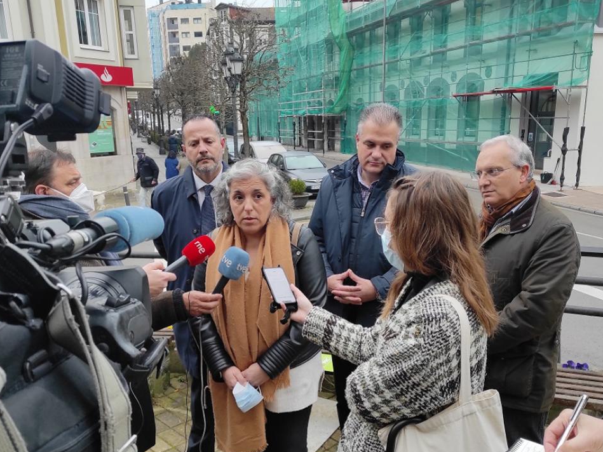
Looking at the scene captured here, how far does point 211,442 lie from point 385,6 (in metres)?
22.3

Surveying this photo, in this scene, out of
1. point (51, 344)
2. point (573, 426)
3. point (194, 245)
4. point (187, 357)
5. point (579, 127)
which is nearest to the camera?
point (51, 344)

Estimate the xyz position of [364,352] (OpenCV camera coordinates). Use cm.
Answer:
(25, 51, 197)

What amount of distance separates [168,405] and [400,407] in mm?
2603

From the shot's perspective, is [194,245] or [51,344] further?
[194,245]

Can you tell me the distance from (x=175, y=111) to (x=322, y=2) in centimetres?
1611

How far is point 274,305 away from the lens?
89.4 inches

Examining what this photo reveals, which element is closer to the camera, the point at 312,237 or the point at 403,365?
the point at 403,365

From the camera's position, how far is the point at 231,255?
7.64 ft

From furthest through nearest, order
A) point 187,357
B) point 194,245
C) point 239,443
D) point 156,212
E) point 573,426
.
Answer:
point 187,357 → point 239,443 → point 194,245 → point 573,426 → point 156,212

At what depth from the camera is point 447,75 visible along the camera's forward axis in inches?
843

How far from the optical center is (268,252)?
259 cm

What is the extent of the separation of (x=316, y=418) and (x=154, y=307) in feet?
6.25

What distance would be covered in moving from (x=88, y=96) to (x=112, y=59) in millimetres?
17148

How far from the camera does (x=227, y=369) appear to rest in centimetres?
254

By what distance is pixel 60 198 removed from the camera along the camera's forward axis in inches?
73.3

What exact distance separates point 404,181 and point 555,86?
55.1ft

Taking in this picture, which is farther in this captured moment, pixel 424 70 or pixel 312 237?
pixel 424 70

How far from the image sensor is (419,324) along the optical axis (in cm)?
165

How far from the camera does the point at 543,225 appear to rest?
2479 millimetres

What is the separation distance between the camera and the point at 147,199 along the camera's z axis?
1462 cm

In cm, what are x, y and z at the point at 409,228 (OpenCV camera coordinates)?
(39, 1, 178)

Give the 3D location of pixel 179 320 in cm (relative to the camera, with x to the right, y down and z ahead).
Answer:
(-57, 44, 224)
